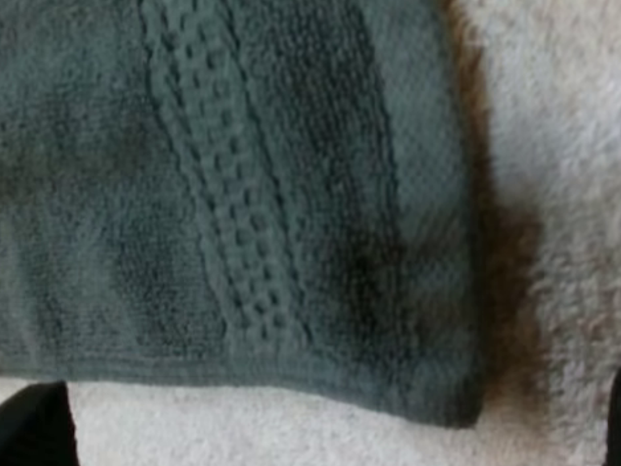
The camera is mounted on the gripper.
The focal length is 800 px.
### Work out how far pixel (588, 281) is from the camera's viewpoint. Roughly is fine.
approx. 14 centimetres

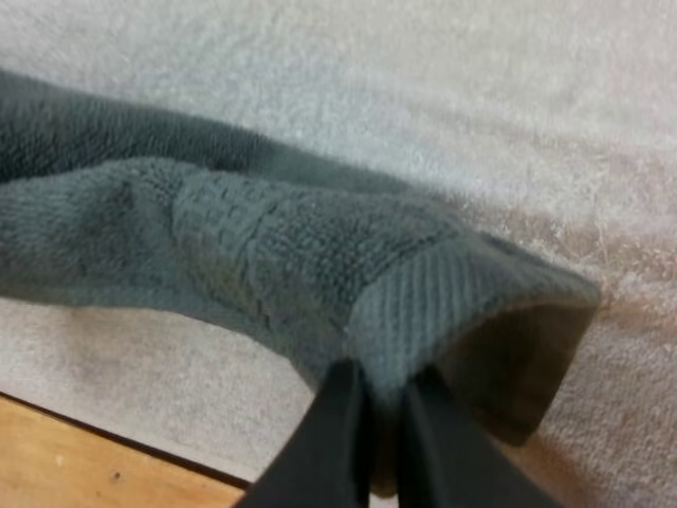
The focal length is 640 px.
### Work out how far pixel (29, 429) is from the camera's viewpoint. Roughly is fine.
approx. 36 centimetres

